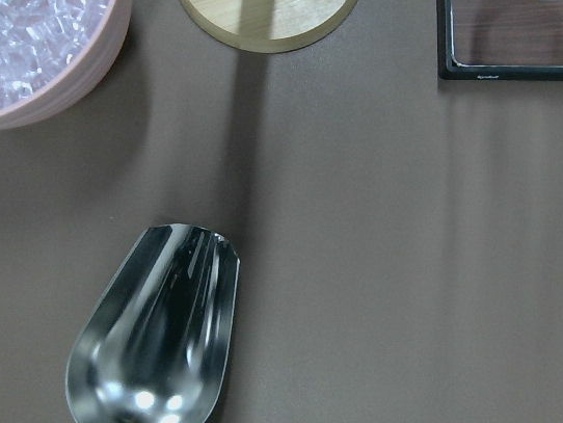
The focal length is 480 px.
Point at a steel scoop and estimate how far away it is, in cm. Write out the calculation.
Position in the image: (155, 342)
Edge pixels: (96, 306), (224, 379)
Apparent span = √((224 − 96)² + (379 − 306)²) = 147 px
Real span ≈ 9.8 cm
Depth = focal length × real span ÷ apparent span = 480 × 9.8 ÷ 147 = 32.0 cm
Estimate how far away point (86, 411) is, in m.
0.303
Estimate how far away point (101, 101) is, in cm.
36.1
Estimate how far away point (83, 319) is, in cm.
34.5
